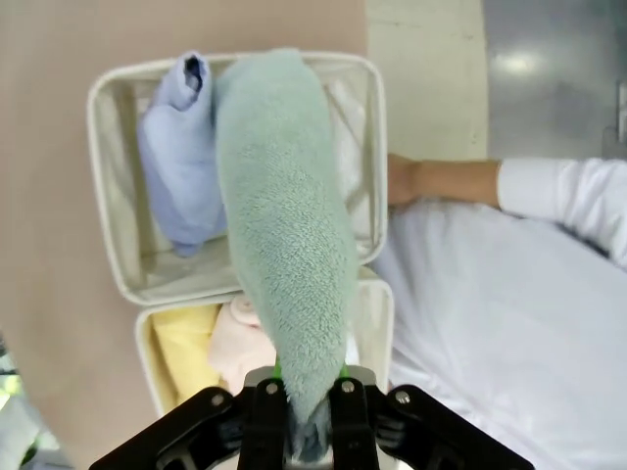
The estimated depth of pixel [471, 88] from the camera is 1449mm.
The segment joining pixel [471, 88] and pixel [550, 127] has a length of 678mm.
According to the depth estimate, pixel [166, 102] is 260mm from the camera.
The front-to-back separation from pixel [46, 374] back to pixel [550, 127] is 1253mm.
